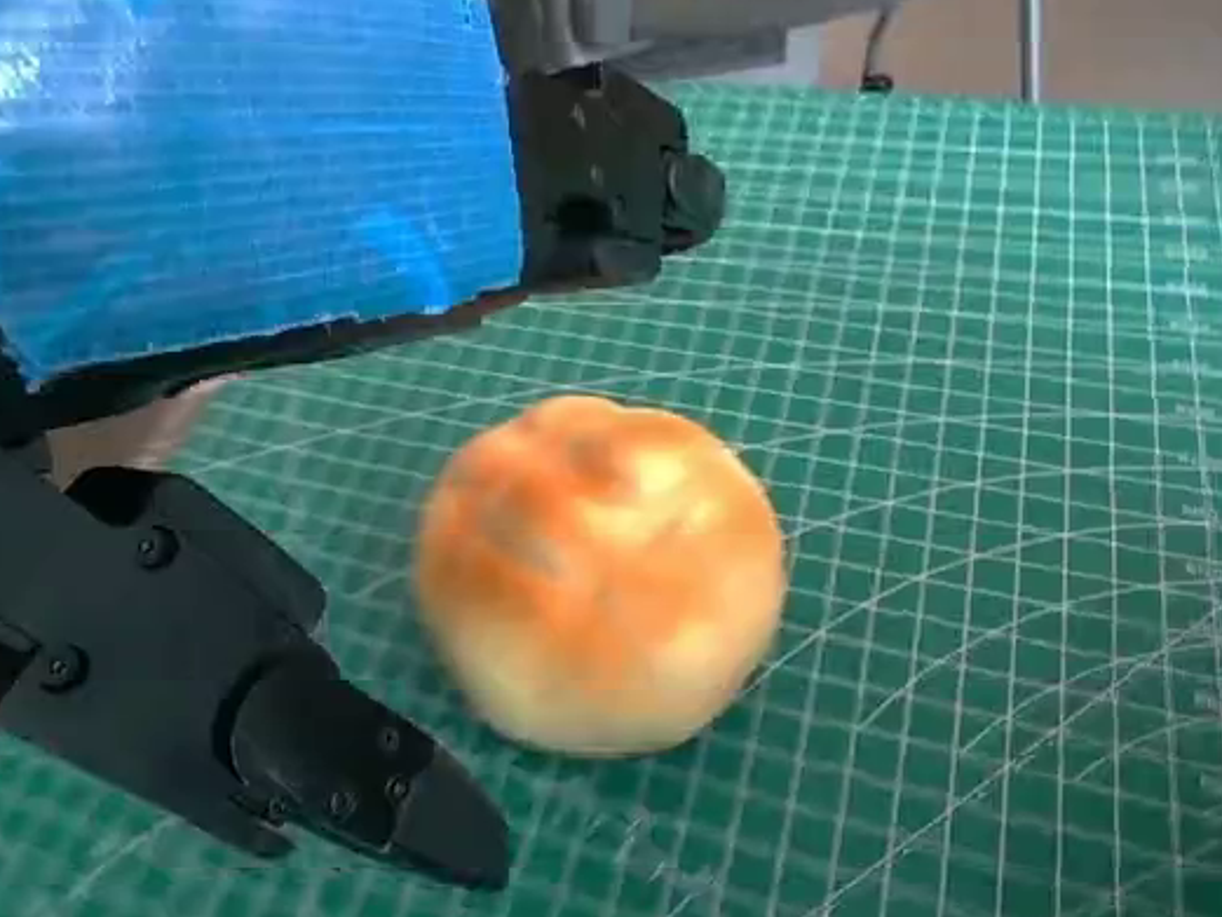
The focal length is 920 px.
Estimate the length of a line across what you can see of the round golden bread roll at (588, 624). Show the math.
Real size ≈ 7.1 cm
Endpoints: (563, 754), (632, 407)
Apparent size = √((632 - 563)² + (754 - 407)²) = 354 px
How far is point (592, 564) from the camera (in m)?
0.166
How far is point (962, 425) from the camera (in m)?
0.231
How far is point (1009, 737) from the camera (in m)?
0.183
